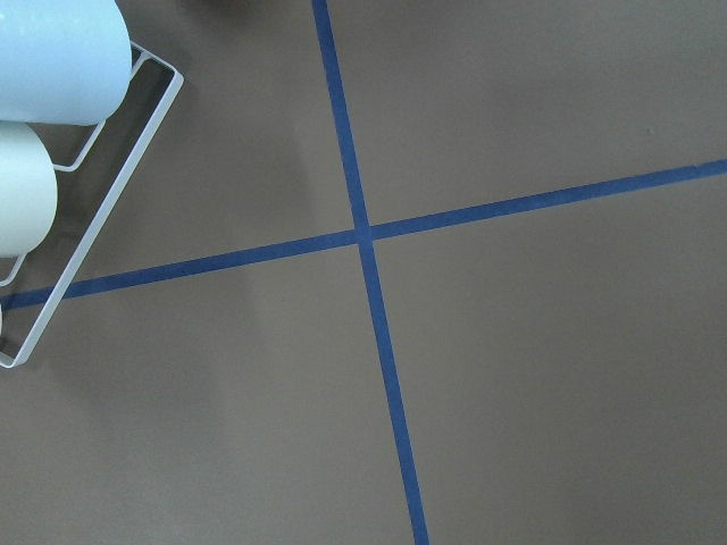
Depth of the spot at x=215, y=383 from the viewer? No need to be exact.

approx. 366 mm

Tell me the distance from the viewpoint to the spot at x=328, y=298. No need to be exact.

approx. 365 mm

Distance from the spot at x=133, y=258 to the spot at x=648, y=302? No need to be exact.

approx. 357 mm

